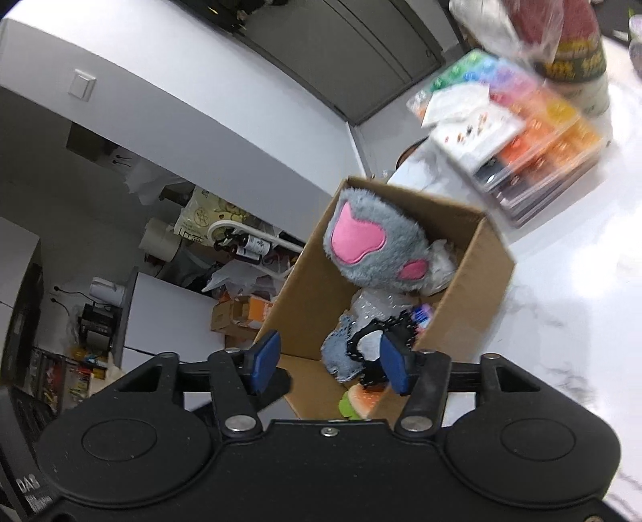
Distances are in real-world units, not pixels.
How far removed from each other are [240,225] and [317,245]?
84.4cm

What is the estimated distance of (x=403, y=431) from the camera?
0.054 meters

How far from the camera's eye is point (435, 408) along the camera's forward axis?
6.1 centimetres

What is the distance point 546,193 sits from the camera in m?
0.211

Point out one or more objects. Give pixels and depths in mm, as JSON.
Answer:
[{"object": "counter", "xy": [570, 281], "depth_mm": 191}]

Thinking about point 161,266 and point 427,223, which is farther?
point 161,266

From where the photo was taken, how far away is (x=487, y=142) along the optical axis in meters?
0.220

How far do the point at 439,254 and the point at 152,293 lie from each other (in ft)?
5.711

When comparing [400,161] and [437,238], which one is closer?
[437,238]

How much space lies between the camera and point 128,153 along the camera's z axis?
224.4cm

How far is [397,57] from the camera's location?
4.586 feet

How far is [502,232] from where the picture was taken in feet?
0.829

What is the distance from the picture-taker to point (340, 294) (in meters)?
0.330

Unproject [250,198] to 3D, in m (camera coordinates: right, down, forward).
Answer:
(-0.273, -0.232, 1.000)

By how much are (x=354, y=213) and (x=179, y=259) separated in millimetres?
1806

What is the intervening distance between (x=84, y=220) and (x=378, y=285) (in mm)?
2430

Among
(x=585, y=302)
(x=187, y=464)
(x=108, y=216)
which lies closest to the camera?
(x=187, y=464)

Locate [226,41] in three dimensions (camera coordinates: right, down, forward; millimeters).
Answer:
(-492, -1072, 1083)
